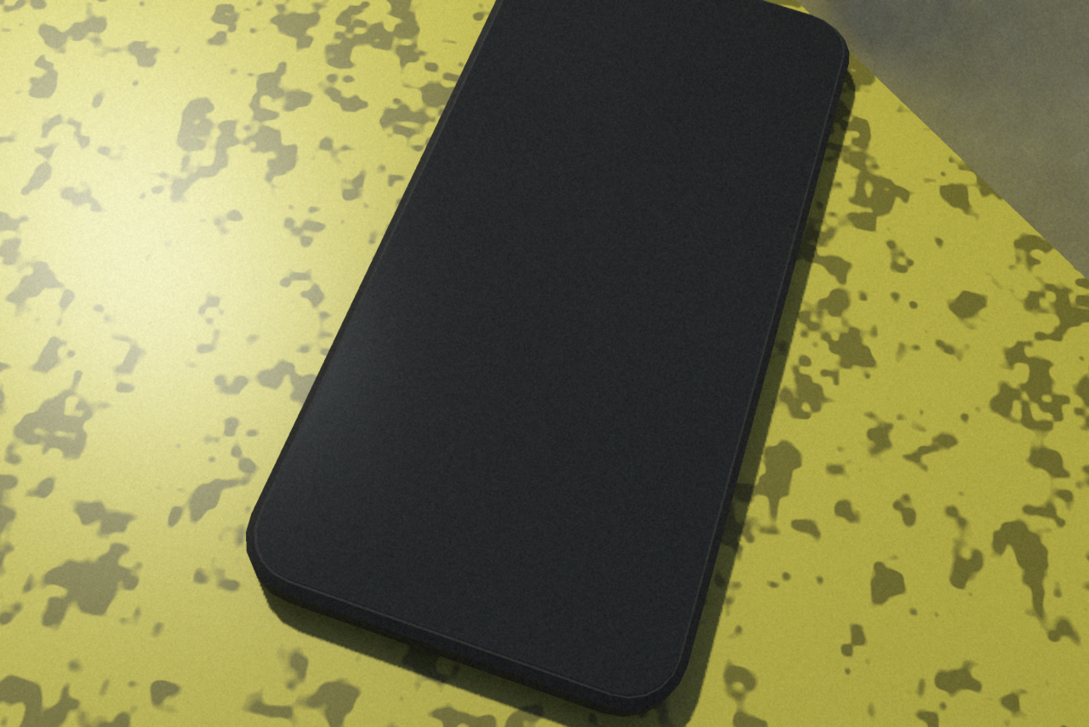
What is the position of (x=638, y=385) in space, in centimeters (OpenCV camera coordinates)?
(1.7, 0.4, 21.0)

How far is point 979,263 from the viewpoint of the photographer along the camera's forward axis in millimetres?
239

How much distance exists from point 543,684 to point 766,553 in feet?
0.155

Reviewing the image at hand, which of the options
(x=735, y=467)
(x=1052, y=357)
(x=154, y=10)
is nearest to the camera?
(x=735, y=467)

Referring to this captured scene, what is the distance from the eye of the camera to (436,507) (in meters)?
0.197

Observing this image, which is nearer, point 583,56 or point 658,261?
point 658,261

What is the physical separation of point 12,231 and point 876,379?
16.5 centimetres

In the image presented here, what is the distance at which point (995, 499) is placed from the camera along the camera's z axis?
0.706 feet

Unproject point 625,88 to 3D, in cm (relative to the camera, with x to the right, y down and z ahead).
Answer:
(1.7, -5.6, 24.1)

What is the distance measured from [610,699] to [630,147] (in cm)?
10.7

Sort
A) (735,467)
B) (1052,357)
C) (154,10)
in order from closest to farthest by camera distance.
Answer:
1. (735,467)
2. (1052,357)
3. (154,10)

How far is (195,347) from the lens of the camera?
0.216 m

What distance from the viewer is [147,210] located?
22.8 centimetres

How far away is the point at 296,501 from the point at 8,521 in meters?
0.049

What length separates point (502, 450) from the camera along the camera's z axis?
0.664ft

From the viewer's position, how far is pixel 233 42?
0.817 feet

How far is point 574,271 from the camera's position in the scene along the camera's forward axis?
220 millimetres

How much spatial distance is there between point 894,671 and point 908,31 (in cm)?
13.0

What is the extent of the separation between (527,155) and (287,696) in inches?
4.31

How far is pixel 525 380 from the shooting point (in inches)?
8.23

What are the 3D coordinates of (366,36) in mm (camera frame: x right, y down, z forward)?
(-38, -70, 253)

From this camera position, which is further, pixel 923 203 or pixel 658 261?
pixel 923 203
